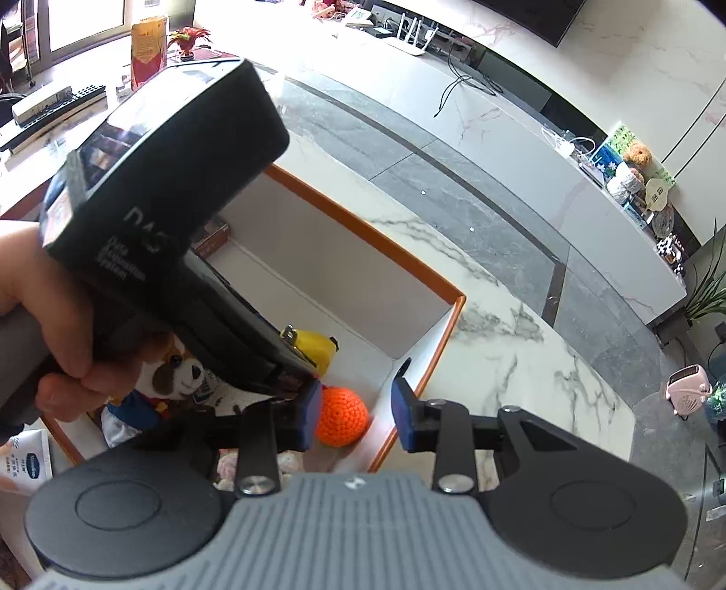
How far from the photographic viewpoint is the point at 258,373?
0.387 feet

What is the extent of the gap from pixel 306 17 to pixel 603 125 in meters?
1.554

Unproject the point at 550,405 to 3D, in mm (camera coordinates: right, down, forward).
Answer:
(220, 115, 331)

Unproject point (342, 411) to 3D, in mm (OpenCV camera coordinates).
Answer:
(-9, 68, 210)

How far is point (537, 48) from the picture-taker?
1.035 m

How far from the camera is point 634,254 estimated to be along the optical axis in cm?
113.9

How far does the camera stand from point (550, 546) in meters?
0.036

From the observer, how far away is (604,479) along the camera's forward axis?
0.157 feet

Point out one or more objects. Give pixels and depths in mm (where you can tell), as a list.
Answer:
- ball (343,415): 209 mm
- plush dog (168,372): 176 mm
- tape measure (313,350)

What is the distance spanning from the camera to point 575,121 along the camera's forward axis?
120.4 centimetres

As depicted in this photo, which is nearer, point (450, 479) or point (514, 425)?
point (450, 479)

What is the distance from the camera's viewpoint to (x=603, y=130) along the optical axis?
43.42 inches

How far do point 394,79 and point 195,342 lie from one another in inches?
64.26

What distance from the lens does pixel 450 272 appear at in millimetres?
386

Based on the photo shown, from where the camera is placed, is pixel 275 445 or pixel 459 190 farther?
pixel 459 190

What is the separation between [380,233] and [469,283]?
0.210 meters

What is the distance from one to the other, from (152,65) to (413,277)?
556 mm

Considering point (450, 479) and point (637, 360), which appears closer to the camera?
point (450, 479)
